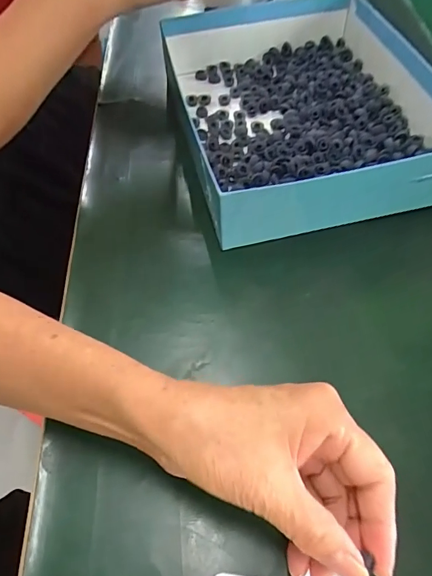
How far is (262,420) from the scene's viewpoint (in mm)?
194

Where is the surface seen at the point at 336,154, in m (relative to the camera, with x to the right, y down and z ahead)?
(0.112, -0.120, 0.425)

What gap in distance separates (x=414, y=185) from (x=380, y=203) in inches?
1.11

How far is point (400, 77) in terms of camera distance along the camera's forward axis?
471 millimetres

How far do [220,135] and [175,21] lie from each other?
14.5 centimetres

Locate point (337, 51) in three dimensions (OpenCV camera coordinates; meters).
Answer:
(0.141, -0.267, 0.545)

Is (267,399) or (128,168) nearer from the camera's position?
(267,399)

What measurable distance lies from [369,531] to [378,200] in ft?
0.870

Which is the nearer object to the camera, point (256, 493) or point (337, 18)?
point (256, 493)

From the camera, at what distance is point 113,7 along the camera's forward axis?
0.402 meters

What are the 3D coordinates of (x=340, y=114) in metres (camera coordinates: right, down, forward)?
(0.124, -0.167, 0.458)

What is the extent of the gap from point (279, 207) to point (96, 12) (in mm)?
220

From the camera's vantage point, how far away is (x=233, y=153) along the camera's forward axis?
442mm

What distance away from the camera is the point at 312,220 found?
37.1 centimetres

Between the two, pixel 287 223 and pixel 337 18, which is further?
pixel 337 18

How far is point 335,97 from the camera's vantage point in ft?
1.583

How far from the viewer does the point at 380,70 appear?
0.503 meters

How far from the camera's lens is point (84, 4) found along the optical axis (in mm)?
374

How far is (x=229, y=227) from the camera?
36.0 centimetres

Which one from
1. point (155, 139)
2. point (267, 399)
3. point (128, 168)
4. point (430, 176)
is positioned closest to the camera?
point (267, 399)

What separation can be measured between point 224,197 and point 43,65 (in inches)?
7.25

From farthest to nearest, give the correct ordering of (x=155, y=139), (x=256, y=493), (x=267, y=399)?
(x=155, y=139) > (x=267, y=399) > (x=256, y=493)

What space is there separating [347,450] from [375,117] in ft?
1.209
